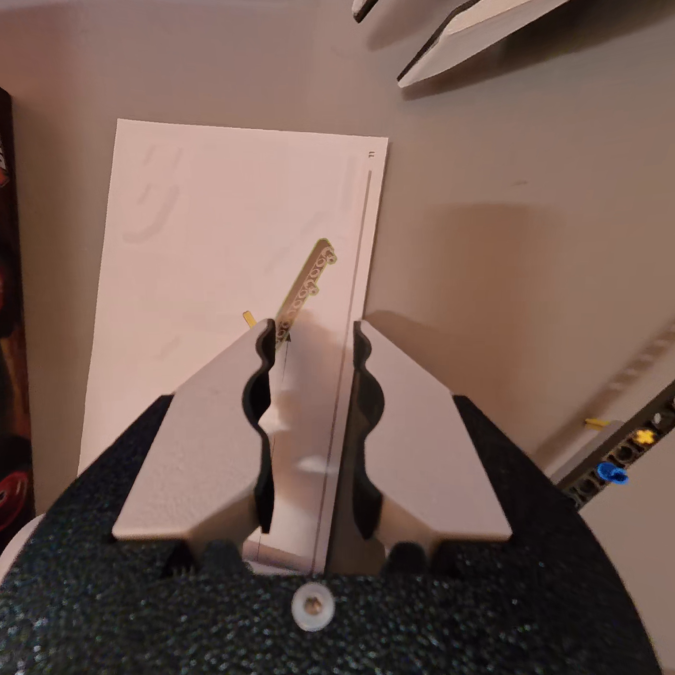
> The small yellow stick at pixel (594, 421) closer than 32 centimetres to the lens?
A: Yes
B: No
A: Yes
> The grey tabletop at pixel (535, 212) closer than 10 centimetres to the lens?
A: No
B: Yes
A: No
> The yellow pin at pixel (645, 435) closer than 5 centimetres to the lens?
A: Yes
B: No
B: No
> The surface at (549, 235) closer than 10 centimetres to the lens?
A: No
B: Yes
A: No
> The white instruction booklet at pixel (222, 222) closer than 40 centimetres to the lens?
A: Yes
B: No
A: Yes
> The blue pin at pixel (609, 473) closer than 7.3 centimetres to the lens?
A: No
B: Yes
A: No
